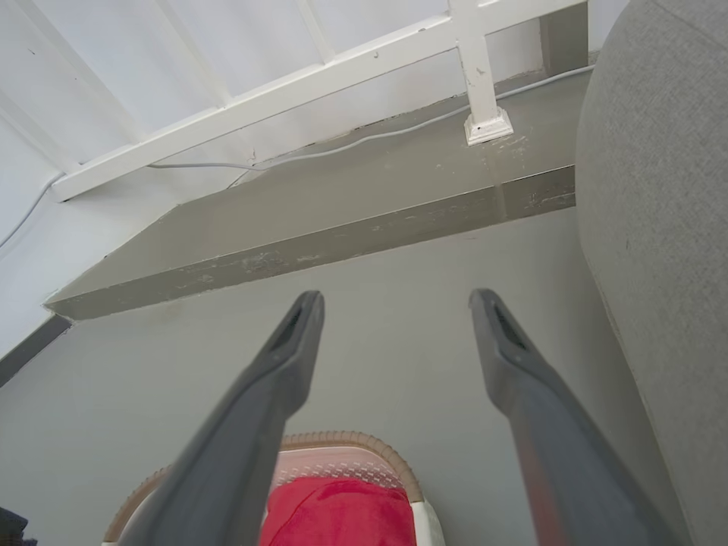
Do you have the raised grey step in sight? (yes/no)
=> Yes
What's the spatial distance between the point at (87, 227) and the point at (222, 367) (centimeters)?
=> 53 cm
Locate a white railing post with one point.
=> (479, 83)
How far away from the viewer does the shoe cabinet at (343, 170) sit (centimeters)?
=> I can't spot any shoe cabinet.
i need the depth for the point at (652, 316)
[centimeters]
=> 21 cm
